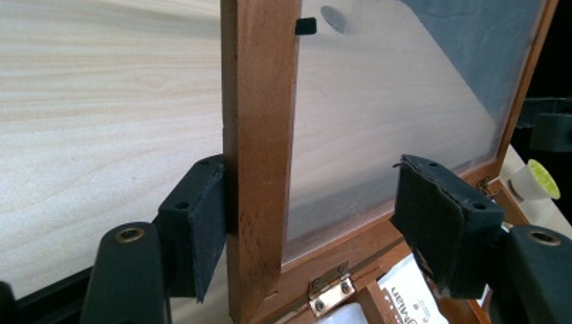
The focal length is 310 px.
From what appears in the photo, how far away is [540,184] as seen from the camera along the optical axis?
0.355 meters

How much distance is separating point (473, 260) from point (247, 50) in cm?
7.2

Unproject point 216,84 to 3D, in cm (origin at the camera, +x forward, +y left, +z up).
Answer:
(22.4, 5.0, 5.6)

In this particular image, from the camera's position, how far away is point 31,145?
14.7cm

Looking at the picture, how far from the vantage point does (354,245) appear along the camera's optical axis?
0.133 m

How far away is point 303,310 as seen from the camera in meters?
0.120

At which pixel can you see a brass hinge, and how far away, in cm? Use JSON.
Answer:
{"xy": [331, 290], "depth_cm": 12.6}

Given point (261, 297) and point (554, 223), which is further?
point (554, 223)

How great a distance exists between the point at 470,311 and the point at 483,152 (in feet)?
0.384

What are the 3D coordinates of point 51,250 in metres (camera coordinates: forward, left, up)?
(0.131, 0.100, -0.038)

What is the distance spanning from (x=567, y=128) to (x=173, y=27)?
272 mm

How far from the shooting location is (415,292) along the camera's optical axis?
0.563 feet

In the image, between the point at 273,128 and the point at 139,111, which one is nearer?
the point at 273,128

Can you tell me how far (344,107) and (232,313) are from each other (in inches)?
2.99

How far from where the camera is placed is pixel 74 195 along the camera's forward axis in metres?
0.145

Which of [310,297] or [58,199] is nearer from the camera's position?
[310,297]

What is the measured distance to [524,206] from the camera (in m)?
0.385

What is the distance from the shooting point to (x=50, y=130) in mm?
154
